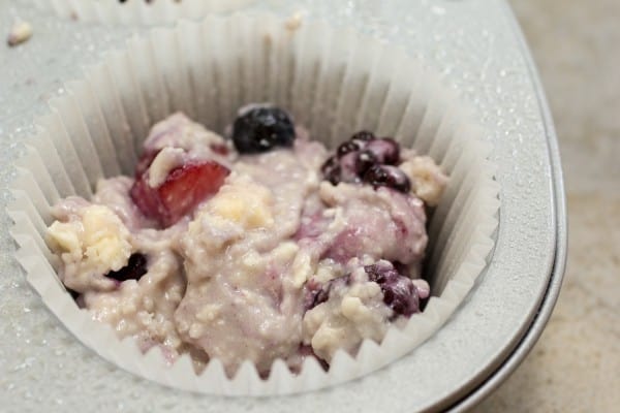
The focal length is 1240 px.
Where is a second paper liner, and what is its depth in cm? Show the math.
Pixel: (212, 98)
Edges: (22, 160), (493, 172)
Size in the image = sqrt((493 - 22)**2 + (172 - 160)**2) = 471 px
Real size ~ 7.2 cm
Depth = focal length * real size / size in the image = 1240 * 7.2 / 471 = 19.0 cm
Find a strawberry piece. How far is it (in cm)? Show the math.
Pixel: (178, 191)
Edges: (138, 208), (228, 169)
Size in the image = sqrt((228 - 138)**2 + (208 - 169)**2) = 98 px
Real size ~ 1.4 cm
Depth = focal length * real size / size in the image = 1240 * 1.4 / 98 = 17.7 cm
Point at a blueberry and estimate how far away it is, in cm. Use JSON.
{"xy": [262, 130], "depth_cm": 18.9}
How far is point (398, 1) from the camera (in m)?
0.20
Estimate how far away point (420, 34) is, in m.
0.20
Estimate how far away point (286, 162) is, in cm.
18.7
